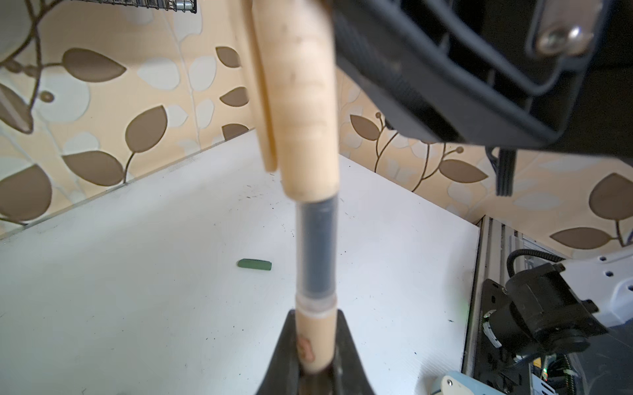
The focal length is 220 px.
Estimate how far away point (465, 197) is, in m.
0.609
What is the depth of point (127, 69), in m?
0.430
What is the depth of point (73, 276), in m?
0.345
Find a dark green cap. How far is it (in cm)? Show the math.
Location: (254, 264)
Edge pixels: (237, 262), (271, 266)
Size in the image = sqrt((271 - 237)**2 + (266 - 262)**2) = 34 px
Actual size ~ 6.1 cm
Distance from the camera = focal length * actual size / size in the image = 220 * 6.1 / 34 = 39.5 cm
